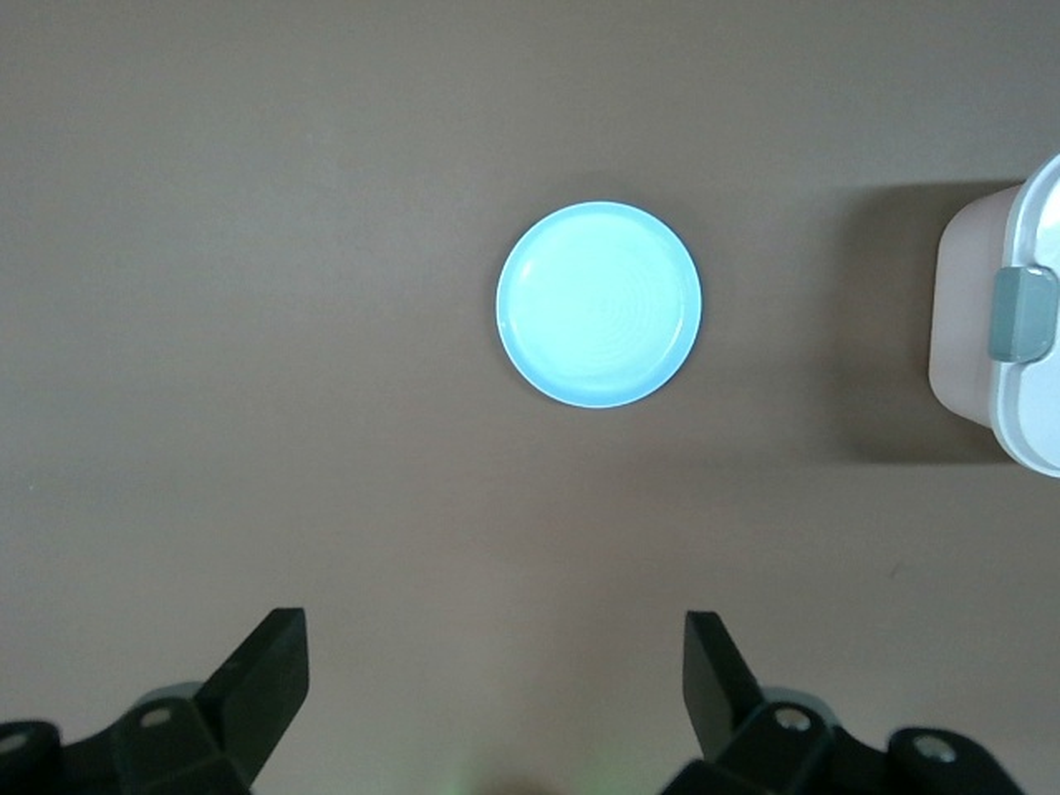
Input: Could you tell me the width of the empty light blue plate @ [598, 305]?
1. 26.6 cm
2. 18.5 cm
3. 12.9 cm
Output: 2
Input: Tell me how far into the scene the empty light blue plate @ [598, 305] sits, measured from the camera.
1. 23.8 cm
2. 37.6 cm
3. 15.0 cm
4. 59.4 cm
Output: 4
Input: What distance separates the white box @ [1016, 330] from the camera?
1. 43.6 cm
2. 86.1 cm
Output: 1
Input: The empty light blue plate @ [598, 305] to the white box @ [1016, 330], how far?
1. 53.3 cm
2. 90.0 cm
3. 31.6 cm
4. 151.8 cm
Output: 3
